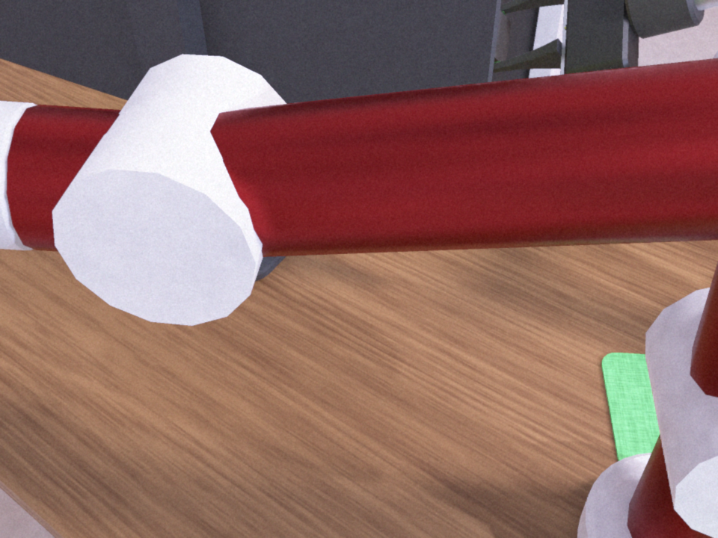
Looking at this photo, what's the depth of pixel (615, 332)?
24.7 inches
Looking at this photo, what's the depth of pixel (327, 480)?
20.9 inches
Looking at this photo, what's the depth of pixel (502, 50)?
28.8 inches
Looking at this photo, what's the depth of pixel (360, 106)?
12.1 inches
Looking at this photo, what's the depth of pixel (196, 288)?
13.2 inches
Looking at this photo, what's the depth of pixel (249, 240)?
12.4 inches
